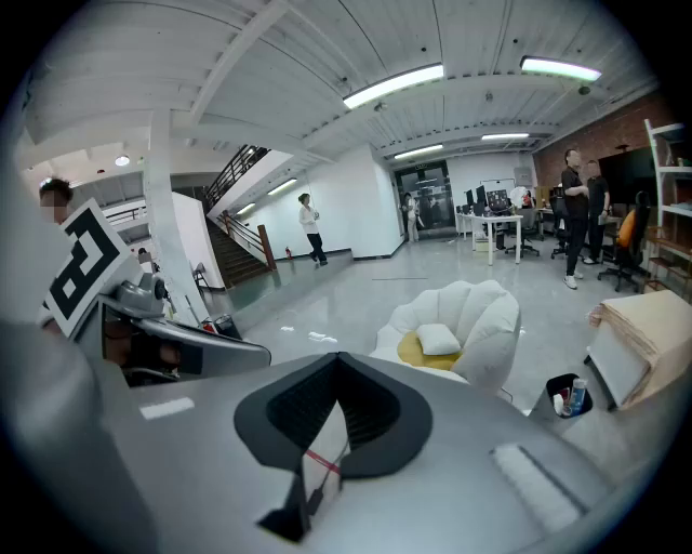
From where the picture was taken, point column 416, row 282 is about 2.23m away.
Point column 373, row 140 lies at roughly 3.22m from the camera.
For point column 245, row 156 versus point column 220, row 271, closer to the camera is point column 220, row 271.
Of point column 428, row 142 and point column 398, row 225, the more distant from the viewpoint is point column 398, row 225.
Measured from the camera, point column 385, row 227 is 3.82m away.
